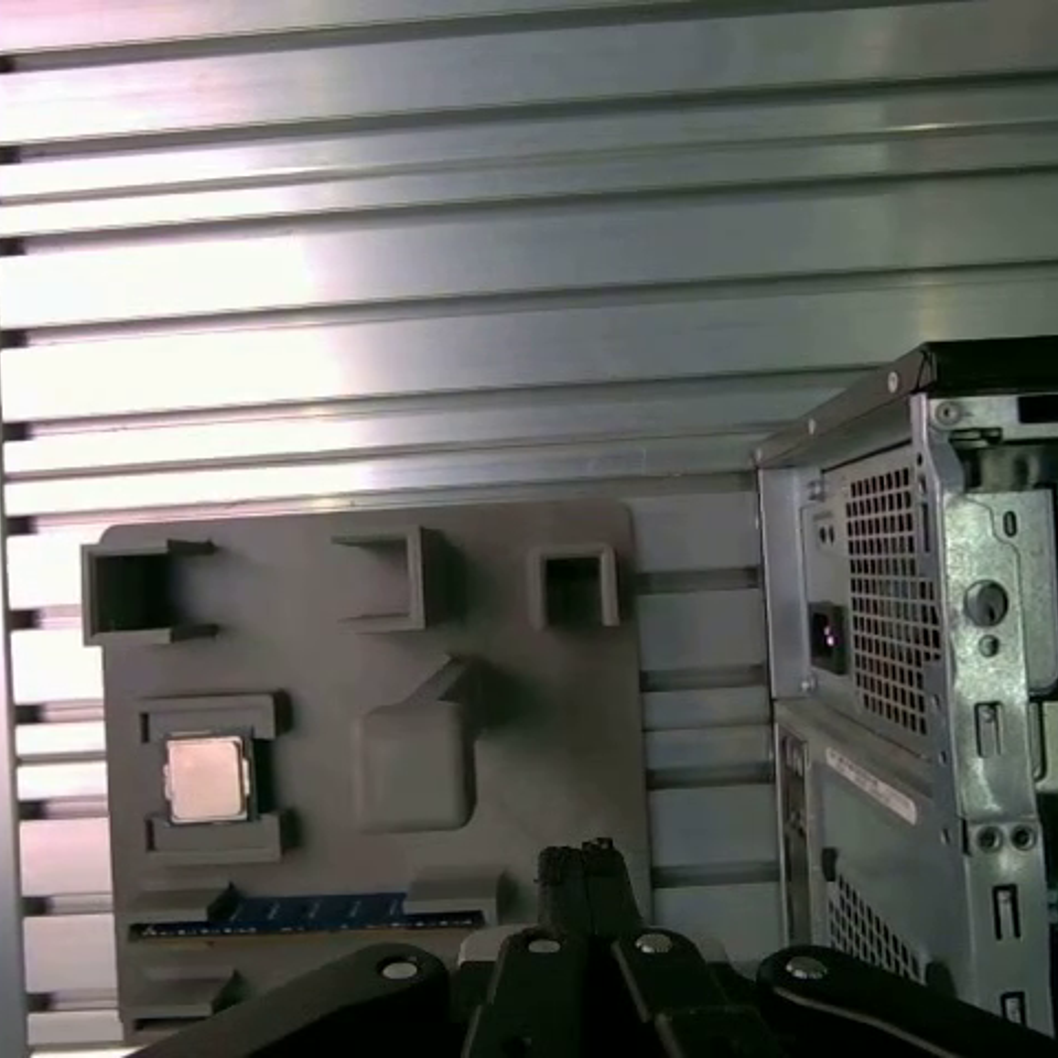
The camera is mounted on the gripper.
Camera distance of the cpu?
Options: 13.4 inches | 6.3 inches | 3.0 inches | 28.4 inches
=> 13.4 inches
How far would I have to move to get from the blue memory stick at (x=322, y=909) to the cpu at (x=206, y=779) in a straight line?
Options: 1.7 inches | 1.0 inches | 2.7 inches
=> 2.7 inches
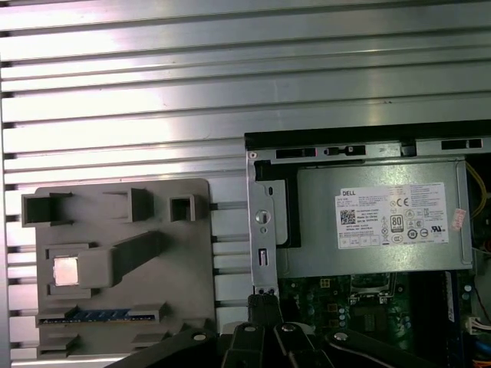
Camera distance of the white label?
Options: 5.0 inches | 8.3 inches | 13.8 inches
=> 8.3 inches
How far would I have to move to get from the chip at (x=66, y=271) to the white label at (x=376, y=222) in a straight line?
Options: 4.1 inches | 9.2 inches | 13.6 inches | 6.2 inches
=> 13.6 inches
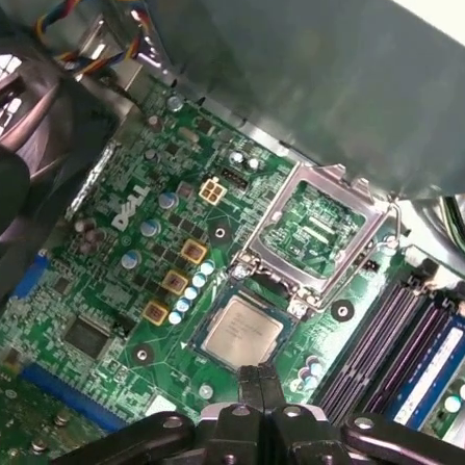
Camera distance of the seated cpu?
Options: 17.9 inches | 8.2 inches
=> 8.2 inches
